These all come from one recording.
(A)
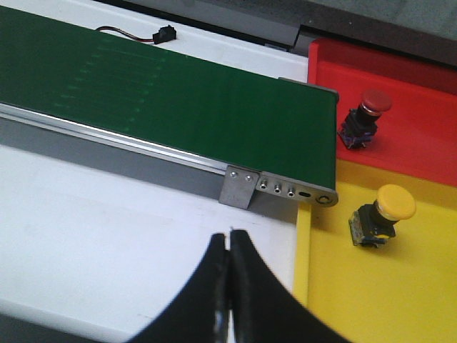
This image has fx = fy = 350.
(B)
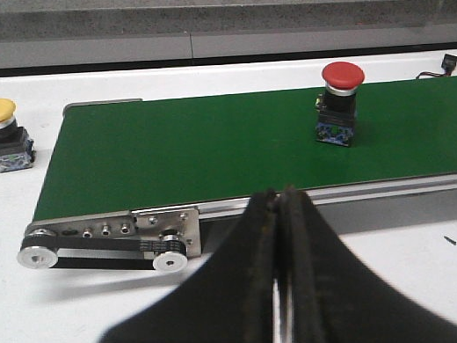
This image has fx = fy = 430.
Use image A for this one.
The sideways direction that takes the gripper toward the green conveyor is left.
